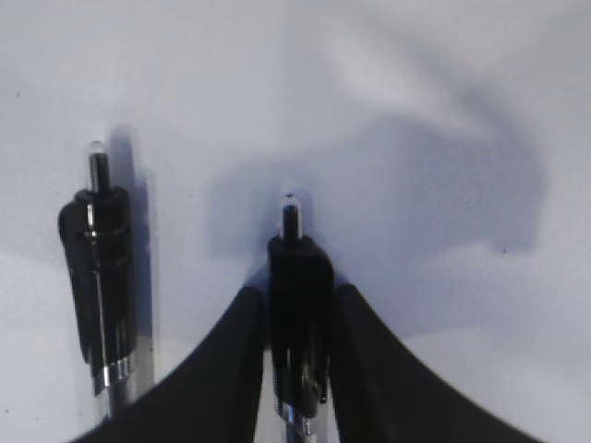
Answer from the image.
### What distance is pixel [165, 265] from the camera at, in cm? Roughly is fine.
12

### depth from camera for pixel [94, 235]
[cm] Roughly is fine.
10

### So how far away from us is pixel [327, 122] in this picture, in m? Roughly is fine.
0.10

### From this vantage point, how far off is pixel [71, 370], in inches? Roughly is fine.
5

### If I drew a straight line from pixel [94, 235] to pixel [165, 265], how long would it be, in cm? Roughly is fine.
2

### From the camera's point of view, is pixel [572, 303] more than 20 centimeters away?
no

